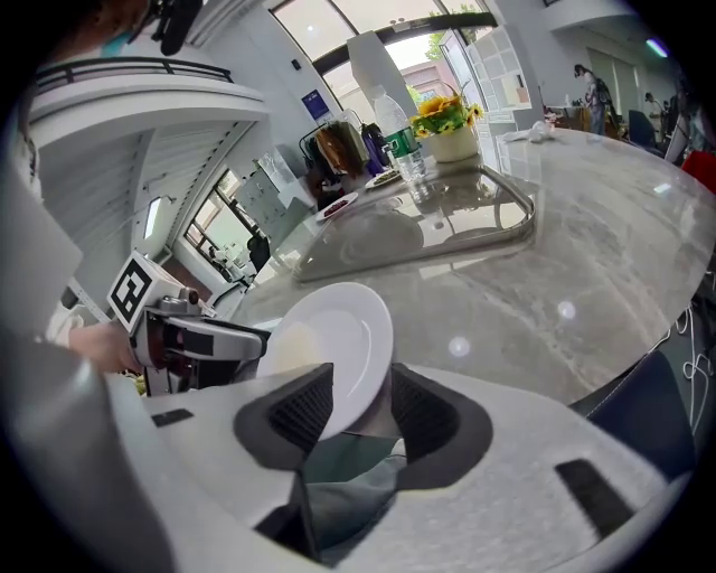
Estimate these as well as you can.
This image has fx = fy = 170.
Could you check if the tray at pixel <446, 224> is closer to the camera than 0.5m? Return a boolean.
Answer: true
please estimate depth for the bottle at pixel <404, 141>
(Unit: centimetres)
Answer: 30.2cm
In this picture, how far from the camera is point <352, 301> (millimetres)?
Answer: 152mm
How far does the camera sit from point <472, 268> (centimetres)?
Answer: 13.5cm
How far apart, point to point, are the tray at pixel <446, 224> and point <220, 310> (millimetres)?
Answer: 5445mm
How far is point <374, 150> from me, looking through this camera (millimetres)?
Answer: 2246mm
